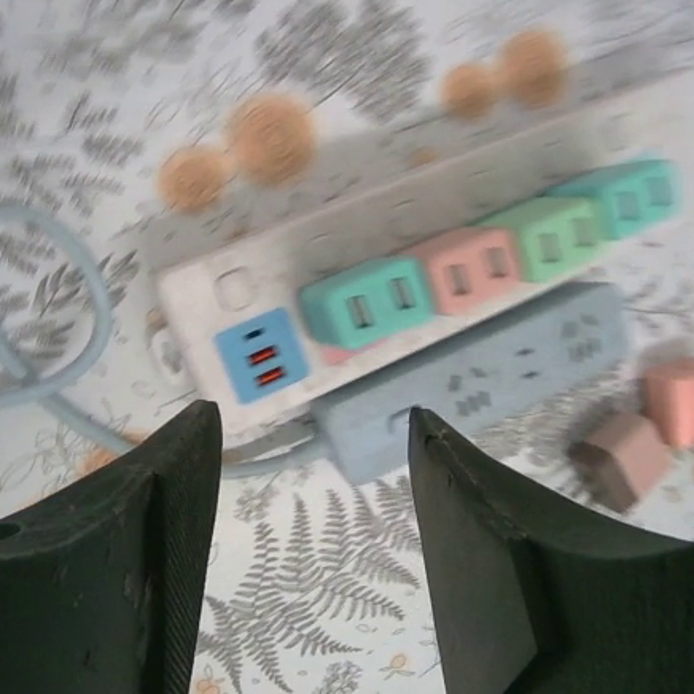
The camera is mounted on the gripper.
Determine the left-right offset of the long white power strip located at [212, 293] from the fingertips. Give it in mm.
=> 43 mm to the left
Could you estimate how far the long white power strip located at [212, 293] is from the camera? Give it in mm.
=> 263 mm
sideways offset the pale grey-blue power strip located at [499, 368] vs gripper
Give it in mm.
=> 93 mm to the right
How far forward is the pale grey-blue power strip located at [499, 368], measured from the fingertips along where the gripper points? Give it in mm.
=> 109 mm
